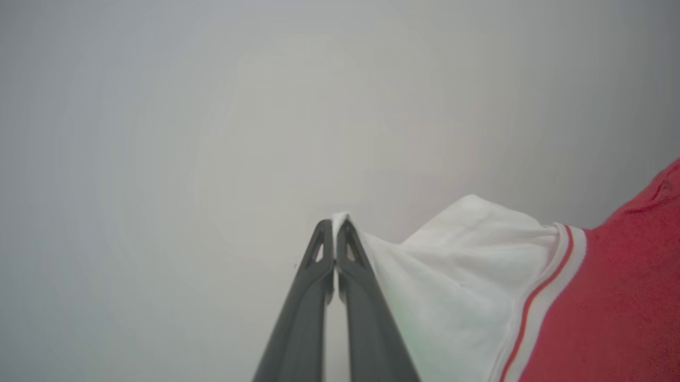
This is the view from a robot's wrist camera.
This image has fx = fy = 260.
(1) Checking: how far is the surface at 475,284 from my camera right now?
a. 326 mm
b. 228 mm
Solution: b
